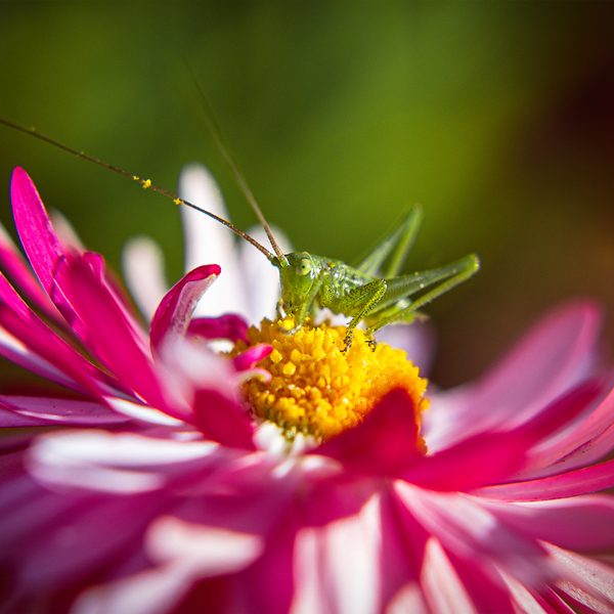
Prompt: Say the depth of the white petal at 115,459. Give it in inches.
Response: 1.6 inches

Prompt: Estimate depth: the surface at 353,444. Give it in inches.
Response: 1.8 inches

Prompt: What's the camera's distance to the surface at 15,525? Give it in inches.
Response: 1.5 inches

Prompt: From the camera, how far is the surface at 382,442? Give it in inches.
Response: 1.7 inches

Prompt: I'd like the distance from the camera to the surface at 322,401. Give it in inches.
Response: 2.3 inches

